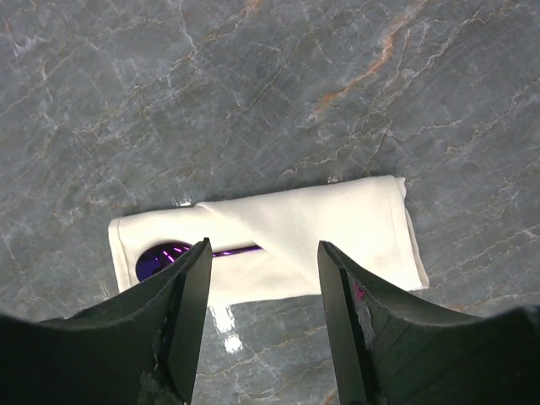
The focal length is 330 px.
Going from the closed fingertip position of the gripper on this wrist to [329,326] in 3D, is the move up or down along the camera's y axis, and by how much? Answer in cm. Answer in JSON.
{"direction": "down", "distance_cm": 2.6}

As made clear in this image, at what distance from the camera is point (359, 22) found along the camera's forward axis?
10.22 inches

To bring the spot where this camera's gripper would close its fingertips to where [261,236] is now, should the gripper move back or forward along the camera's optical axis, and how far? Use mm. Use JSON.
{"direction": "forward", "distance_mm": 111}

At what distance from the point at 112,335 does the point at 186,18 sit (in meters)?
0.282

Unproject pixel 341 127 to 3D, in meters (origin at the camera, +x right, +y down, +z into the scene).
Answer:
(0.060, -0.062, 0.271)

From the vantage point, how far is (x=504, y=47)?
251 millimetres

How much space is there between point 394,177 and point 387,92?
0.230 feet

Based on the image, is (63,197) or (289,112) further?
(63,197)

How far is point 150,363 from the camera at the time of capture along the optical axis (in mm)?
72

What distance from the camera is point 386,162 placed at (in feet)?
0.888

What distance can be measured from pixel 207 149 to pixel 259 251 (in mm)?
98

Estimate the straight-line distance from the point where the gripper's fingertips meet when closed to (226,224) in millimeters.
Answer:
124

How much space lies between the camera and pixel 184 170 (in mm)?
288

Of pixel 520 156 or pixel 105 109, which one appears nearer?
pixel 520 156

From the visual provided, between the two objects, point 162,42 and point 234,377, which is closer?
point 162,42

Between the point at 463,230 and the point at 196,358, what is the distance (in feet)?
0.803

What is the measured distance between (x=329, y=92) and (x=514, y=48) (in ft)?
0.469

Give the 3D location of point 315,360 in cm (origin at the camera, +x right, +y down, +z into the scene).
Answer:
(4.3, 14.3, 29.8)

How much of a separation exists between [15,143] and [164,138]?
0.470 ft

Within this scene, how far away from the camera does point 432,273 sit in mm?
278

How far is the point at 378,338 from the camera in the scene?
2.75 inches

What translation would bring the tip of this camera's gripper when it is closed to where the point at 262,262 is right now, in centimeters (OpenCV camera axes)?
(-0.3, 2.8, 12.4)

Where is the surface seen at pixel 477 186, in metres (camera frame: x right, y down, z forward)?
(0.170, -0.013, 0.266)

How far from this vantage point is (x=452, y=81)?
25.8 cm

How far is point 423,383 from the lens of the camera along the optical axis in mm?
57
